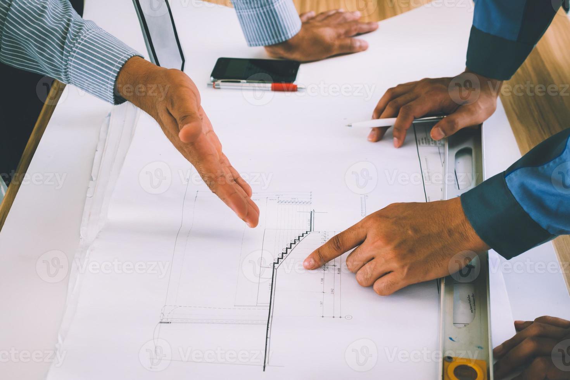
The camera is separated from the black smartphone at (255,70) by 88.2cm.
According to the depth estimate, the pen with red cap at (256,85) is 85.3cm from the camera.
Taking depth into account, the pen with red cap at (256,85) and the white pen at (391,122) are 20.0cm apart.
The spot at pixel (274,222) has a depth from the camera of 69.7cm.
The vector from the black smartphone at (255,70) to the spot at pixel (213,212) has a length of 26.7cm.
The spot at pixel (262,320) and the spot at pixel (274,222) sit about 12.3cm from each other.
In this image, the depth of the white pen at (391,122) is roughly 77.6cm.
